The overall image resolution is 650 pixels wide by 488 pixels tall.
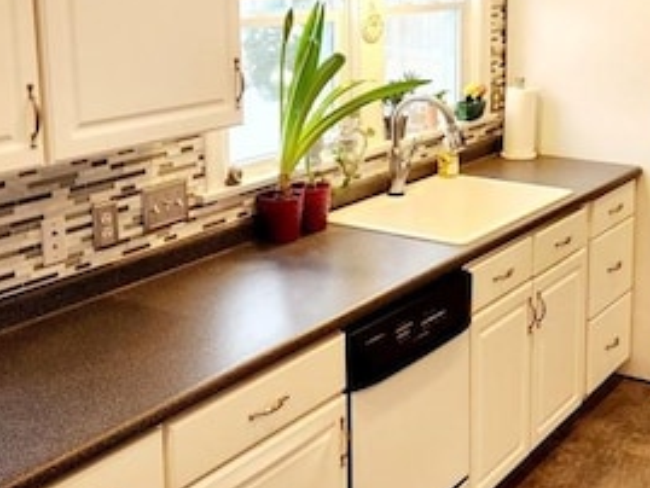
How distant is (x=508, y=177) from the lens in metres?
3.70

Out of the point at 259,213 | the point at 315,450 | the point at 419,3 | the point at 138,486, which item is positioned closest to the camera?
the point at 138,486

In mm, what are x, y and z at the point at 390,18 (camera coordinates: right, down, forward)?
(223, -771, 3494)

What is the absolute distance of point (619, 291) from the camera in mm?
3833

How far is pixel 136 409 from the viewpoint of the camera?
6.28ft

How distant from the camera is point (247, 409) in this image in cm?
213

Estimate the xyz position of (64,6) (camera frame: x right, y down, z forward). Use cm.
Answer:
(-50, -46, 198)

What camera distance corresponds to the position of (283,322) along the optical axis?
233 cm

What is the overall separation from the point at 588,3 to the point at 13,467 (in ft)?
9.29

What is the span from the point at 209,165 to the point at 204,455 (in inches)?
38.5

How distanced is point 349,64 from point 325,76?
42 cm

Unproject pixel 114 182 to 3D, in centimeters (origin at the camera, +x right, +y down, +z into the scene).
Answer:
(-51, -15, 255)

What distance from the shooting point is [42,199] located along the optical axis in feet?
7.77

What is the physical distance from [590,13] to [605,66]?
0.68 feet

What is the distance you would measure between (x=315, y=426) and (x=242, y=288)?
411 millimetres

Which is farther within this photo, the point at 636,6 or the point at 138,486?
the point at 636,6

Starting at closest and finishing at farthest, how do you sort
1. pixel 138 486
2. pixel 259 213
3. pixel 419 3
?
pixel 138 486 < pixel 259 213 < pixel 419 3

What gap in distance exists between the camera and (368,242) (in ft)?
9.62

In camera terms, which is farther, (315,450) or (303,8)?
(303,8)

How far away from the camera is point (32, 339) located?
2.29m

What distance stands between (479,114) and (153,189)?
161 cm

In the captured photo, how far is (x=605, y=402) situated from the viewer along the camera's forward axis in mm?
3920

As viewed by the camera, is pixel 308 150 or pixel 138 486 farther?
pixel 308 150
